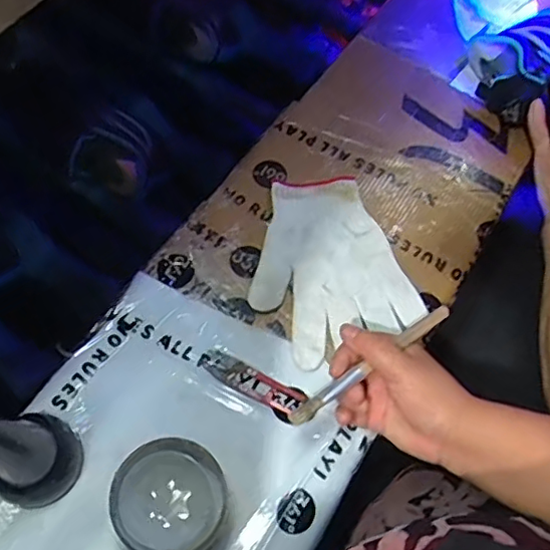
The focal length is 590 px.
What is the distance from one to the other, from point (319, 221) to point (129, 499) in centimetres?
30.1

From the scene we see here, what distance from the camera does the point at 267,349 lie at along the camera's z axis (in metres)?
0.517

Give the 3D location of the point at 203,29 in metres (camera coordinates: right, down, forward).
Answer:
(-0.084, -0.287, 0.703)

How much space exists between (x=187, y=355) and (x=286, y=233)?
0.502 ft

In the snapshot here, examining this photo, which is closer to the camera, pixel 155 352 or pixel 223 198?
pixel 155 352

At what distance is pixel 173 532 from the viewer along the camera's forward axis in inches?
16.56

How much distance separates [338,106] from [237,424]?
0.362 m

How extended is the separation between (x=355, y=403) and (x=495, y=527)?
0.428 ft

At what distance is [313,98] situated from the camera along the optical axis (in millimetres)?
643

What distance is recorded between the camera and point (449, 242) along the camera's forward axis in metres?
0.576

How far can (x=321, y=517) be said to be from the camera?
0.459 meters

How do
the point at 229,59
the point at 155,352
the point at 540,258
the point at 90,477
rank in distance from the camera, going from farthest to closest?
1. the point at 229,59
2. the point at 540,258
3. the point at 155,352
4. the point at 90,477

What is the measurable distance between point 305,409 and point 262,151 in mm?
296

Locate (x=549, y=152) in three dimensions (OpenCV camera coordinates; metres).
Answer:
(0.279, -0.125, 0.613)

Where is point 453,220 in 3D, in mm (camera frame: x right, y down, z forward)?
(176, -54, 591)

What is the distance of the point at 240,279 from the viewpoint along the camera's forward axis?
0.547m

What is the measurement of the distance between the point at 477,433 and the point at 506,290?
292 millimetres

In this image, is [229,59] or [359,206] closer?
[359,206]

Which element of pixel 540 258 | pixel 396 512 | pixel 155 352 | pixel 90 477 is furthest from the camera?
pixel 540 258

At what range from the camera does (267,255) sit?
1.826ft

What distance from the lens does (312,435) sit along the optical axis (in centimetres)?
48.6

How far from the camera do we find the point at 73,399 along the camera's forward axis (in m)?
0.483
